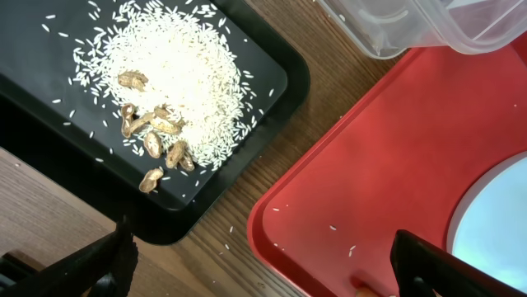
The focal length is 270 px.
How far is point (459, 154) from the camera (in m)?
0.249
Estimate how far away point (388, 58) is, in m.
0.218
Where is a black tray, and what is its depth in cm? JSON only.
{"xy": [58, 148], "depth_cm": 22.0}
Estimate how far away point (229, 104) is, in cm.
22.3
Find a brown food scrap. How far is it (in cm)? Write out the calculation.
Position in the image: (149, 184)
Opposite edges: (144, 191), (158, 168)
Size in pixels = sqrt((158 - 144)**2 + (191 - 168)**2) = 27 px
True size ~ 2.5 cm
Distance = focal length * true size / size in pixels = 270 * 2.5 / 27 = 25.0 cm
